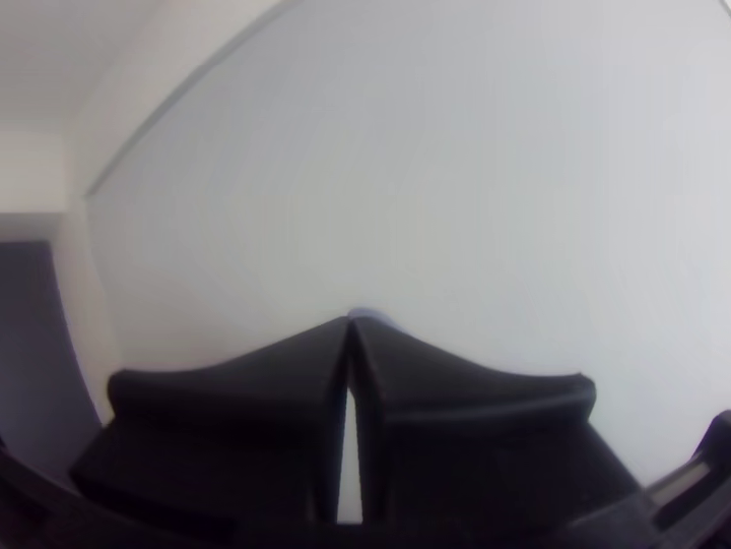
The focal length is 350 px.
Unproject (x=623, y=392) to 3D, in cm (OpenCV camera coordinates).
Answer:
(42.6, 21.1, 43.8)

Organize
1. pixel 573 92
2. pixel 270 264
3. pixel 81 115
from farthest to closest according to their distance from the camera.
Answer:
pixel 81 115
pixel 270 264
pixel 573 92

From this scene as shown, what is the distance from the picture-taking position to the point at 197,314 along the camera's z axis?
0.743 m

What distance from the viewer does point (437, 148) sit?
50.1cm

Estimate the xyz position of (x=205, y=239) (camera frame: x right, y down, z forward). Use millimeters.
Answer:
(-347, -70, 701)

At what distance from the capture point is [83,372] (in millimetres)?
1159

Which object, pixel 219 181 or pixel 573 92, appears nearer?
pixel 573 92

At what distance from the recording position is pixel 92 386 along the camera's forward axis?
1.135 m

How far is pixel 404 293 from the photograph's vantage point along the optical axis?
551mm

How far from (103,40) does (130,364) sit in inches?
42.56

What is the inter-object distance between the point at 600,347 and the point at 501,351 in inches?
6.55

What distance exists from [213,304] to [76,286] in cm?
89.0

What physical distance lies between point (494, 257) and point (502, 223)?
52 mm

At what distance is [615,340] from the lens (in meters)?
0.437

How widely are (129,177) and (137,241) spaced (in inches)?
7.45

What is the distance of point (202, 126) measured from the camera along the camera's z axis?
26.27 inches

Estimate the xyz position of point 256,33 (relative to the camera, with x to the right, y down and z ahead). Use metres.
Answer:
(-0.233, -0.508, 0.586)

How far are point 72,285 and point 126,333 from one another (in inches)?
19.81

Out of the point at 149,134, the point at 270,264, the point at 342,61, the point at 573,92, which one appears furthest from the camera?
the point at 149,134

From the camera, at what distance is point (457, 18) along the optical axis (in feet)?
1.466

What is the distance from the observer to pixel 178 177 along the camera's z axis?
71.5 centimetres

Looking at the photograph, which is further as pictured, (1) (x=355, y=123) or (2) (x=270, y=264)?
(2) (x=270, y=264)

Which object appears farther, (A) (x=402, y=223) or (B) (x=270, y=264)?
(B) (x=270, y=264)
